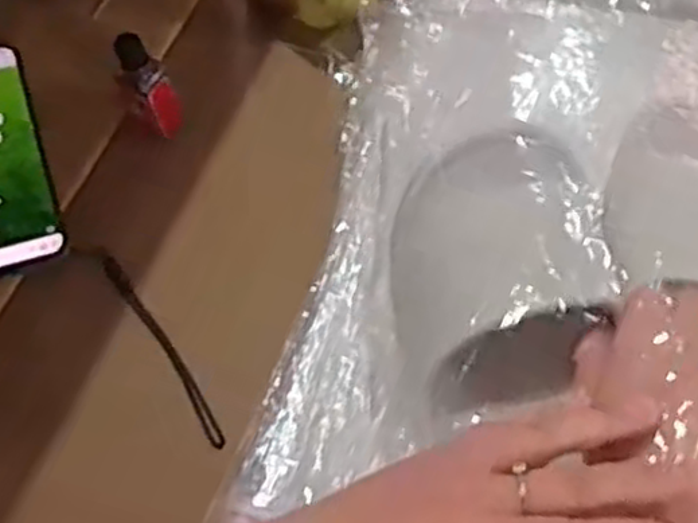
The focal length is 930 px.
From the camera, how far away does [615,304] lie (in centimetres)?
41.3

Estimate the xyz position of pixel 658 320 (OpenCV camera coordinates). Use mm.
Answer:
(136, 26, 400)

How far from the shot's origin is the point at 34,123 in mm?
626

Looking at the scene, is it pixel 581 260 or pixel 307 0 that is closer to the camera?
pixel 581 260

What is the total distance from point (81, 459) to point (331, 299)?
180 millimetres

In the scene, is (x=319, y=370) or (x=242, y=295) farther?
(x=242, y=295)

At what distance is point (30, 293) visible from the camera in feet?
1.97

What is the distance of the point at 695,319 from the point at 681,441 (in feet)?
0.18

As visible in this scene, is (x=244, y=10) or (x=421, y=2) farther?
(x=244, y=10)

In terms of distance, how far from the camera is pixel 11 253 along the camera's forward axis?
1.924 feet

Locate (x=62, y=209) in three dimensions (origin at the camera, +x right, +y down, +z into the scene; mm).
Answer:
(-180, -34, 617)

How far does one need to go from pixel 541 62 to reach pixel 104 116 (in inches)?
11.52

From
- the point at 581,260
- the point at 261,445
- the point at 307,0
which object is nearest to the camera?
the point at 581,260

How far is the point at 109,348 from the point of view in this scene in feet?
1.92

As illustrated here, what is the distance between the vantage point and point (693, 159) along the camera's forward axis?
445 mm

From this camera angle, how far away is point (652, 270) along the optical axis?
0.41 meters

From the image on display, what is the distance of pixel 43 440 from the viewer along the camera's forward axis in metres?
0.56

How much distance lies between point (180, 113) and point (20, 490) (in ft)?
0.85

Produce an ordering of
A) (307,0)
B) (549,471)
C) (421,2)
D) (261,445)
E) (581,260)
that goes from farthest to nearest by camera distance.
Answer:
1. (307,0)
2. (421,2)
3. (261,445)
4. (581,260)
5. (549,471)

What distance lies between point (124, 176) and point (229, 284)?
0.324 feet

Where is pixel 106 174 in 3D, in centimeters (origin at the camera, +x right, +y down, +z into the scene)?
(-15.8, -5.8, 63.4)

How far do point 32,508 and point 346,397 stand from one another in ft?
0.64

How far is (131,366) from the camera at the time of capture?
0.58 meters
